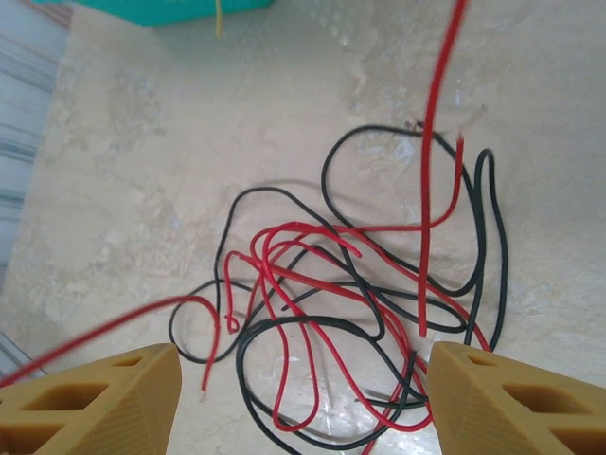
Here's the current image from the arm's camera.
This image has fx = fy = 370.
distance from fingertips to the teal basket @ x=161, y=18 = 0.41 meters.
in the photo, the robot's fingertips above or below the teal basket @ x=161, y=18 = Below.
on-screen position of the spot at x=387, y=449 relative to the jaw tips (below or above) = Below.
